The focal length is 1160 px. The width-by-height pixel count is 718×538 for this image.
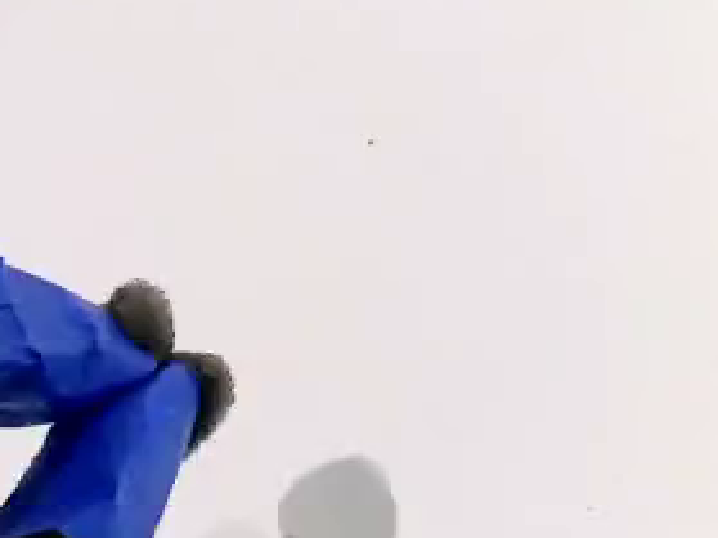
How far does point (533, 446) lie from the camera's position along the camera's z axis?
133mm

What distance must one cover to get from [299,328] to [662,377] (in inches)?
2.25

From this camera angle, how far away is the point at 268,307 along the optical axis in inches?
6.77

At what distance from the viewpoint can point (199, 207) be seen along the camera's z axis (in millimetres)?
192

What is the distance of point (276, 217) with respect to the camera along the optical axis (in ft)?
0.582

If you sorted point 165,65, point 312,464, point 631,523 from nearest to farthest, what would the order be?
point 631,523 < point 312,464 < point 165,65

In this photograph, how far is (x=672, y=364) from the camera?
0.124 m

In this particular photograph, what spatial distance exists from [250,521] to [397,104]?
0.062m

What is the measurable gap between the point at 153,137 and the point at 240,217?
0.035 m

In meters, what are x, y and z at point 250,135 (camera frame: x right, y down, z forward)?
(-0.018, -0.022, 0.189)

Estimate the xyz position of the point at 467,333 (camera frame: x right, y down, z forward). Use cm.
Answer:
(1.3, 0.8, 14.5)

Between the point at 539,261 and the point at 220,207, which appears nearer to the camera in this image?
the point at 539,261

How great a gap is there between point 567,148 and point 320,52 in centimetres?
5.4

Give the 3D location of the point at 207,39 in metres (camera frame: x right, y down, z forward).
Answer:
(-0.027, -0.041, 0.207)

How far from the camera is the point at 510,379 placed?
13.8cm

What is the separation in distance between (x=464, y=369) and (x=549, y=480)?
0.019m

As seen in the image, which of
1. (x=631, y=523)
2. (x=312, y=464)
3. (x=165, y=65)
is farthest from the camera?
(x=165, y=65)

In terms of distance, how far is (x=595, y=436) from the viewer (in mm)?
128

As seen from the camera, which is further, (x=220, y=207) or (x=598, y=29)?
(x=220, y=207)

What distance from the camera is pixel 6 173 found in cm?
24.3

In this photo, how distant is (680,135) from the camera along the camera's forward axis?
13.2 centimetres

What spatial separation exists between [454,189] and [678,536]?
5.4cm
